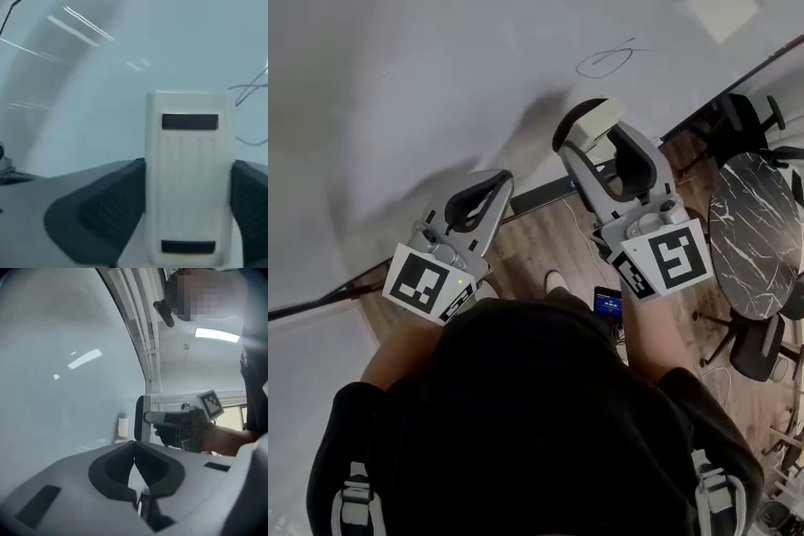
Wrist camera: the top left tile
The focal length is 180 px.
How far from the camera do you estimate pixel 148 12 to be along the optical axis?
197 millimetres

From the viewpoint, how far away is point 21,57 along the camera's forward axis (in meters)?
0.405

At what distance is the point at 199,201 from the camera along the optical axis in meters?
0.101

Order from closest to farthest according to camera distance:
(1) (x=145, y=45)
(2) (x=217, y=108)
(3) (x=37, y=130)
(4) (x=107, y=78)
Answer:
(2) (x=217, y=108), (1) (x=145, y=45), (4) (x=107, y=78), (3) (x=37, y=130)

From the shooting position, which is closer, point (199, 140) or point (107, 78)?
point (199, 140)

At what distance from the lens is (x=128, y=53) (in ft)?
0.694

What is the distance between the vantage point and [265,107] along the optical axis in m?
0.126

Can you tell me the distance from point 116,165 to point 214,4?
0.621ft

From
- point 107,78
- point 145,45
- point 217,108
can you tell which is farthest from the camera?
point 107,78

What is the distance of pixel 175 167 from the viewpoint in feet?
0.335

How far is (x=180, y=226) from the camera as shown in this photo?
0.335ft

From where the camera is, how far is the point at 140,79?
20.0cm

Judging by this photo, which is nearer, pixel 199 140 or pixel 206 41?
pixel 199 140

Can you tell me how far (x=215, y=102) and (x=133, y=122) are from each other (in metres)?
0.121

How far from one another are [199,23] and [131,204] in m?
0.179

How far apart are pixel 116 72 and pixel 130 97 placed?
0.137 ft

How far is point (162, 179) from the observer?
0.344 feet

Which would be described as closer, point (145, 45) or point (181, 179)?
point (181, 179)

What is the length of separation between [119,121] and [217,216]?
0.149 m

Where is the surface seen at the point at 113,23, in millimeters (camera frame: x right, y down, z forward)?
(-38, -155, 231)

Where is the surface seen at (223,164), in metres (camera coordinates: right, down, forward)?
(0.049, 0.019, 0.095)

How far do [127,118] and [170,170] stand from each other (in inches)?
4.55

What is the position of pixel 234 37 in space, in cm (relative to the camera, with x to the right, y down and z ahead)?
(9.7, -9.2, 13.6)
